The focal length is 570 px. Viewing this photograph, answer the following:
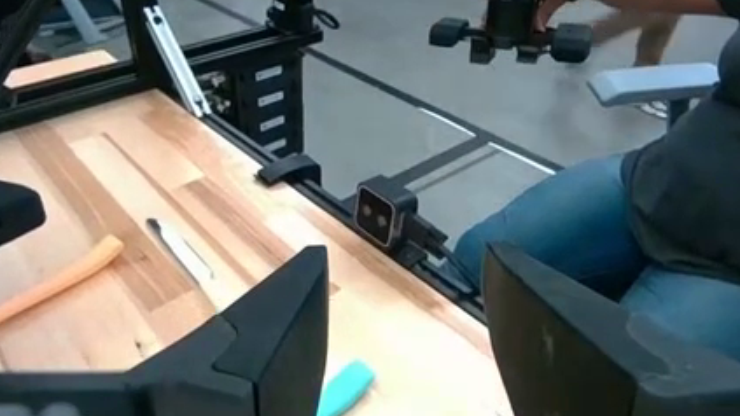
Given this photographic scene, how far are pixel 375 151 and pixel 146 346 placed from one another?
1.918m

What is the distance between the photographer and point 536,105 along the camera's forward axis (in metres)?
2.657

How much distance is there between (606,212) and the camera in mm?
685

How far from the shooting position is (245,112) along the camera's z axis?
840mm

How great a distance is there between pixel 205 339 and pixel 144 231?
1.535 feet

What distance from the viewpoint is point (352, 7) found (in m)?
3.826

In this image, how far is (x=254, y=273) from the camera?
461 mm

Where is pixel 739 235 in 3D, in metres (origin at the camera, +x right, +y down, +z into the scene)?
(0.367, 0.026, 0.569)

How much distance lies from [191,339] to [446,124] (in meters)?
2.453

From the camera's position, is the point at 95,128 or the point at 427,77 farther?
the point at 427,77

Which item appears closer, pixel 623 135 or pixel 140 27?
pixel 140 27

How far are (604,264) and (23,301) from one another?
604mm

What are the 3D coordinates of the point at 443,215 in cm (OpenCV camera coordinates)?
(24.8, 2.4, 193.7)

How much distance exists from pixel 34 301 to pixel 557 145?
220.8cm

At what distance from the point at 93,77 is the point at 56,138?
0.427 ft

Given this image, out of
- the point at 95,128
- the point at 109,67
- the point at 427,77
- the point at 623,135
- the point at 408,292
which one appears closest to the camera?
the point at 408,292

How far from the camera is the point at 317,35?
0.878 m

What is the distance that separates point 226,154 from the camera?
1.999ft

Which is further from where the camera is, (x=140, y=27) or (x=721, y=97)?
(x=140, y=27)

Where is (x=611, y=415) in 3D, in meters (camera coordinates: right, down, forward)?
(0.027, 0.023, 0.065)

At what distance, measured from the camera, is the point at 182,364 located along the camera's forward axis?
0.206 ft

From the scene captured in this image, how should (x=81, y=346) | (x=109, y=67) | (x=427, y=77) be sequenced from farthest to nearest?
(x=427, y=77)
(x=109, y=67)
(x=81, y=346)

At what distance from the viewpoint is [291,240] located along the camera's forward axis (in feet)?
1.630
